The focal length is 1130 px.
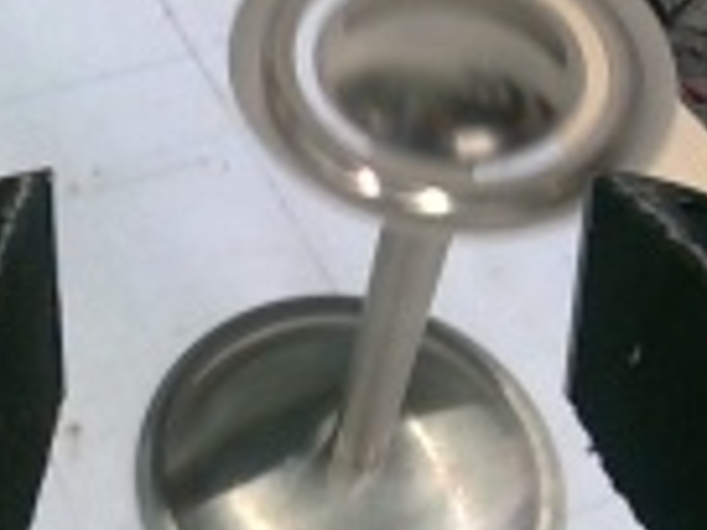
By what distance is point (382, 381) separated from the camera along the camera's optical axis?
34.3cm

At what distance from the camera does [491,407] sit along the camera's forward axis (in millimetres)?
417

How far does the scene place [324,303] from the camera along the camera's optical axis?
43.9 cm

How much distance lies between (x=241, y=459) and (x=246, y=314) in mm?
63

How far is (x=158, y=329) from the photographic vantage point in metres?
0.424

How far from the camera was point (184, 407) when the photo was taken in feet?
1.314

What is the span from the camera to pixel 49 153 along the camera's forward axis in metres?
0.471

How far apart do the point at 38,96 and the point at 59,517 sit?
0.669ft

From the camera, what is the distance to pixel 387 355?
33.4 centimetres

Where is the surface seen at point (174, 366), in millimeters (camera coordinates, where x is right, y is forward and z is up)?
(-67, 412, -37)

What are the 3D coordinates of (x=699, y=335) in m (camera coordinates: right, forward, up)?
(0.026, 0.090, -0.005)

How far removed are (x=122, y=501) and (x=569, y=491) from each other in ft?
0.508

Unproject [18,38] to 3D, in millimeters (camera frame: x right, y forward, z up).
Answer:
(-158, 510, 106)

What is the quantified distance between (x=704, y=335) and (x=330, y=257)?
370 millimetres

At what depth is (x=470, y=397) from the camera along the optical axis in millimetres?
419

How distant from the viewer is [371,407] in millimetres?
356
